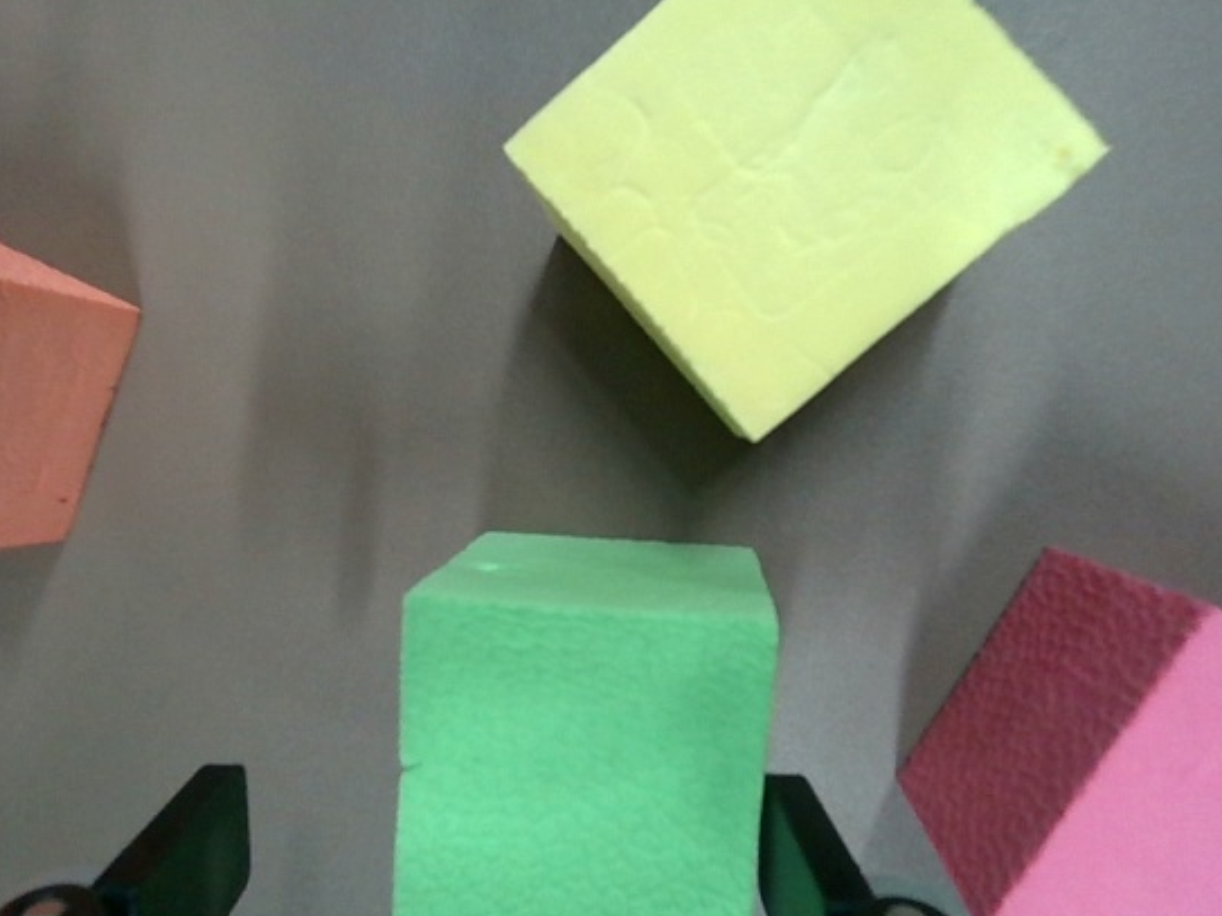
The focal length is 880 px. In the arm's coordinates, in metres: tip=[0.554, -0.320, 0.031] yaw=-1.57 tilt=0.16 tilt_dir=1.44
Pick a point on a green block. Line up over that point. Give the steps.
Green block: pixel (581, 752)
Where the gripper would land: (506, 818)
Offset right in the image ≈ 0.018 m
Offset up in the image ≈ 0.022 m
Image right, in the arm's axes = (cos(yaw), sin(yaw)) = (cos(-1.57), sin(-1.57)) = (0.001, -1.000)
Image up, in the arm's axes = (-sin(yaw), cos(yaw)) = (1.000, 0.001)
Move = offset right · image right + offset up · image up = 0.018 · (0.001, -1.000) + 0.022 · (1.000, 0.001) = (0.022, -0.018) m
Target = tip + move = (0.554, -0.320) + (0.022, -0.018) = (0.576, -0.338) m
Distance to move = √(0.022² + (-0.018)²) = 0.028 m
Already lined up (within 0.02 m)? 0.028 ≥ 0.02, so no
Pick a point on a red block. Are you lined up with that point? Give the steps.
Red block: pixel (1117, 775)
Where the gripper would land: (506, 818)
Offset right in the image ≈ 0.097 m
Offset up in the image ≈ 0.021 m
Image right, in the arm's axes = (cos(yaw), sin(yaw)) = (cos(-1.57), sin(-1.57)) = (0.001, -1.000)
Image up, in the arm's axes = (-sin(yaw), cos(yaw)) = (1.000, 0.001)
Move = offset right · image right + offset up · image up = 0.097 · (0.001, -1.000) + 0.021 · (1.000, 0.001) = (0.021, -0.097) m
Target = tip + move = (0.554, -0.320) + (0.021, -0.097) = (0.575, -0.417) m
Distance to move = √(0.021² + (-0.097)²) = 0.099 m
Lined up (within 0.02 m)? 0.099 ≥ 0.02, so no
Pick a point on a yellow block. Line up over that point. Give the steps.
Yellow block: pixel (806, 165)
Where the gripper would land: (506, 818)
Offset right in the image ≈ 0.053 m
Offset up in the image ≈ 0.111 m
Image right, in the arm's axes = (cos(yaw), sin(yaw)) = (cos(-1.57), sin(-1.57)) = (0.001, -1.000)
Image up, in the arm's axes = (-sin(yaw), cos(yaw)) = (1.000, 0.001)
Move = offset right · image right + offset up · image up = 0.053 · (0.001, -1.000) + 0.111 · (1.000, 0.001) = (0.111, -0.053) m
Target = tip + move = (0.554, -0.320) + (0.111, -0.053) = (0.665, -0.373) m
Distance to move = √(0.111² + (-0.053)²) = 0.123 m
Already lined up (within 0.02 m)? 0.123 ≥ 0.02, so no
